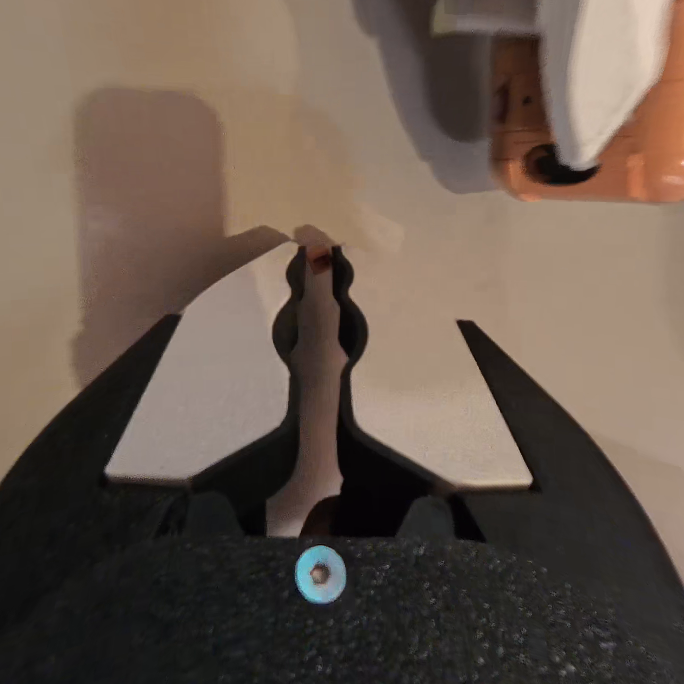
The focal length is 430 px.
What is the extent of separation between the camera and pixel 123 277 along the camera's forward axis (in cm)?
14.1

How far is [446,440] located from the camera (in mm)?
74

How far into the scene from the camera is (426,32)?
0.526ft

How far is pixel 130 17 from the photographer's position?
0.126m

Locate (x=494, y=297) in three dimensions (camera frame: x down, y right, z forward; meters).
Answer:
(-0.022, 0.066, 0.191)

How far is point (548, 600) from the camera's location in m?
0.055

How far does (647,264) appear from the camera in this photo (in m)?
0.216

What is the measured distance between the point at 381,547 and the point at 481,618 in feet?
0.040

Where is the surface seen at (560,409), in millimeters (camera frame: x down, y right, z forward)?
(11, 38, 81)

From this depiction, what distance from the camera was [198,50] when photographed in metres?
0.135

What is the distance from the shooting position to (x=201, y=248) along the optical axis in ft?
0.485

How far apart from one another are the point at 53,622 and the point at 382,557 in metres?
0.036

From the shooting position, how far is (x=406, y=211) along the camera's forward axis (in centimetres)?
17.1

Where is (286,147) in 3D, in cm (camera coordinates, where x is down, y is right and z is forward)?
(-7.5, -2.1, 15.1)
